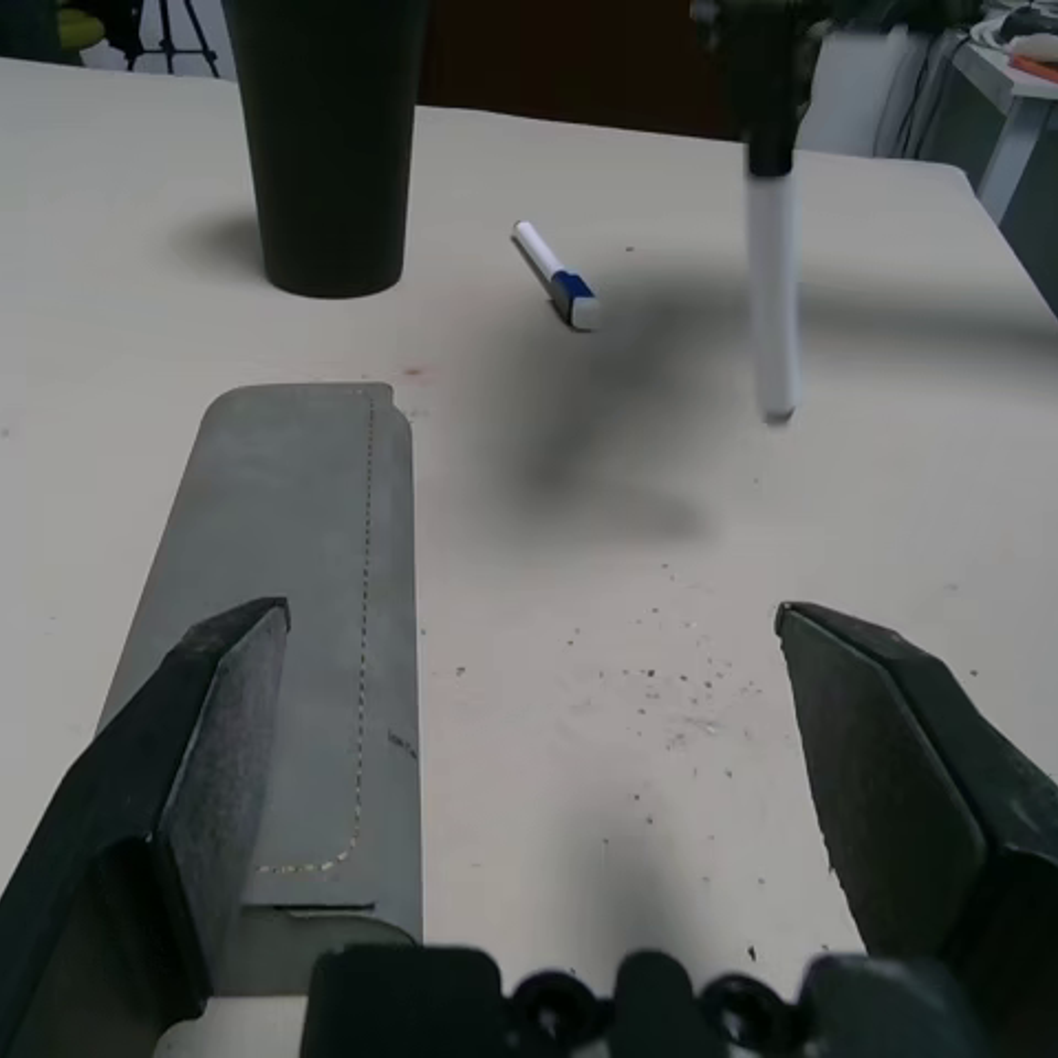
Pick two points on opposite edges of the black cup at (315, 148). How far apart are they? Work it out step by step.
Actual span ≈ 6.2 cm
Edge pixels: (250, 148), (411, 148)
Apparent span = 411 - 250 = 161 px
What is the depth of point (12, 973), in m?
0.063
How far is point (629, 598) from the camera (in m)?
0.219
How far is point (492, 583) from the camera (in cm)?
22.1
